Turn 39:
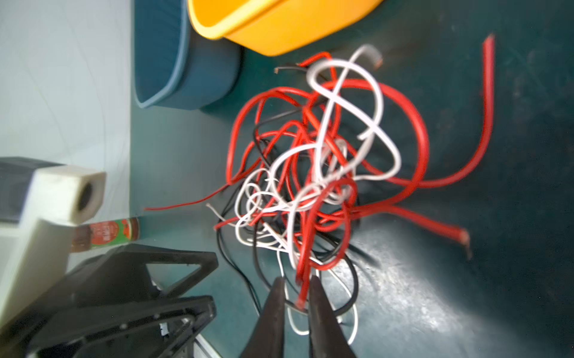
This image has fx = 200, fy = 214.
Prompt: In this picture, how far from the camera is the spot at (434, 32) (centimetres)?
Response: 11.2

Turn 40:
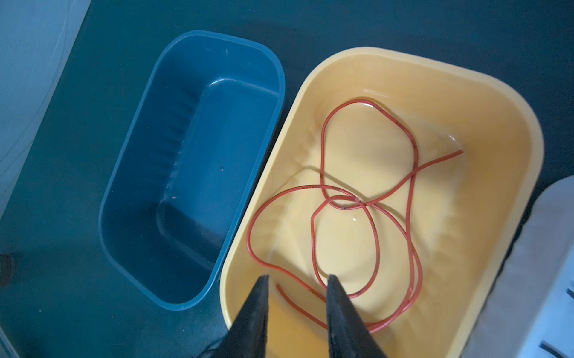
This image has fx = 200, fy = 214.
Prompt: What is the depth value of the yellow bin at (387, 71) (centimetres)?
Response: 16.4

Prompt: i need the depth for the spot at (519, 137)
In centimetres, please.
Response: 12.8

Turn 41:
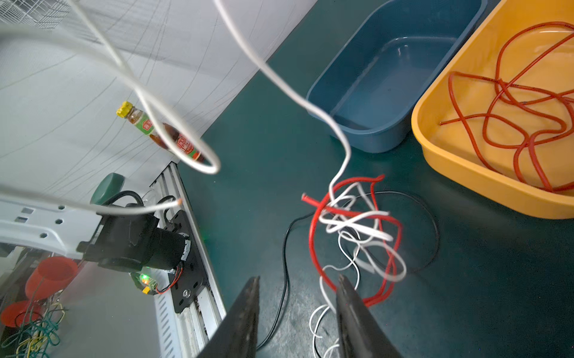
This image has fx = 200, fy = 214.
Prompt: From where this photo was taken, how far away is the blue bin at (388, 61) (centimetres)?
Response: 36.1

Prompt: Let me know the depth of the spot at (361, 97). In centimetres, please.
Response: 35.4

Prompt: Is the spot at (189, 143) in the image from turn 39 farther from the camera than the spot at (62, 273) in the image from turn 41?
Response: Nope

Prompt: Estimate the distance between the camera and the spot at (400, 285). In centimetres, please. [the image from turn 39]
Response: 12.3

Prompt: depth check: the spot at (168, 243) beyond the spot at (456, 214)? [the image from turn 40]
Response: Yep

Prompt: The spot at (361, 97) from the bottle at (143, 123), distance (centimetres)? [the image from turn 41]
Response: 44.4

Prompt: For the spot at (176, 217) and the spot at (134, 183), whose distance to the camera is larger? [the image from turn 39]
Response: spot at (134, 183)

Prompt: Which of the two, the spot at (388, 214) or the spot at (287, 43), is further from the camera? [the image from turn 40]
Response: spot at (287, 43)

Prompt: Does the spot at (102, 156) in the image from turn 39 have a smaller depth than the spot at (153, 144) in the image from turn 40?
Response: Nope

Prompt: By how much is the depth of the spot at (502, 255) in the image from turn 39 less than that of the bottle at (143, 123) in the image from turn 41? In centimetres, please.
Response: 33.0

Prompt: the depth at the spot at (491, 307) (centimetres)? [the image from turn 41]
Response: 17.4

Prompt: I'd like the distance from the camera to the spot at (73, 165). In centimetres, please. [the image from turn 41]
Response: 49.8

